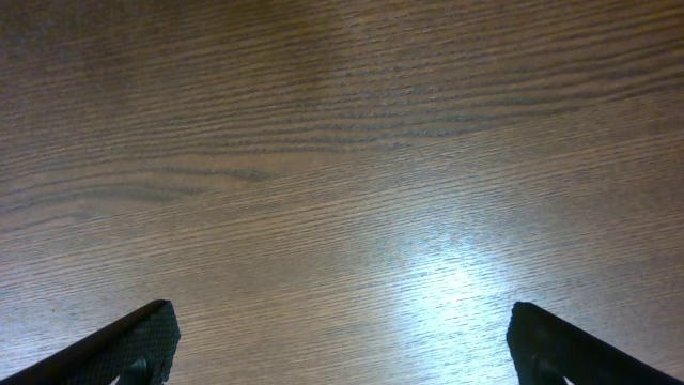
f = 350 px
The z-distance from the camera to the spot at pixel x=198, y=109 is 17.1 cm.
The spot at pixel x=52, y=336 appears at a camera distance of 20.1 cm.
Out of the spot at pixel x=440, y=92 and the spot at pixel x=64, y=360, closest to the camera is the spot at pixel x=64, y=360.
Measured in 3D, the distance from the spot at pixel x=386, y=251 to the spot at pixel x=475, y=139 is 7.8 cm.
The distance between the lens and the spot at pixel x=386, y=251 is 19.9 cm.
